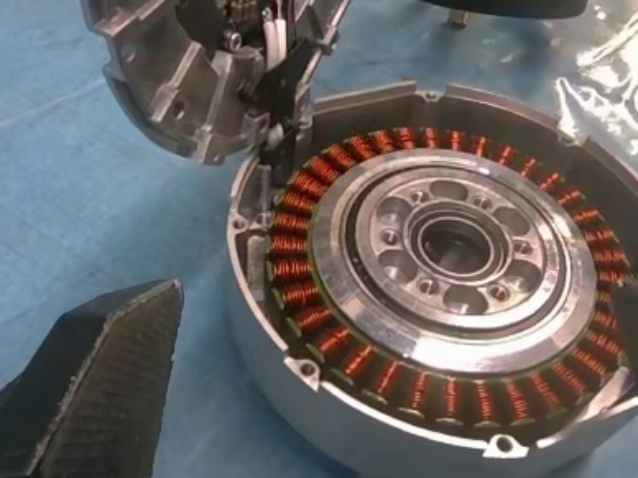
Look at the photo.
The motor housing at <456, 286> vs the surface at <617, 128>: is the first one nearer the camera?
Yes
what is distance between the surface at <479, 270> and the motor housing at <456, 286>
0.010 m
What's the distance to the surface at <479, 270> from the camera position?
0.130 m
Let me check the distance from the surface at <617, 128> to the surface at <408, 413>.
0.140 m
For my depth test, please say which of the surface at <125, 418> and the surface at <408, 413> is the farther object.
The surface at <408, 413>
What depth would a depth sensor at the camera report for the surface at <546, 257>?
0.130 m
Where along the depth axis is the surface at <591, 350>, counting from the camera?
0.120 m
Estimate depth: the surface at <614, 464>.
0.130 m
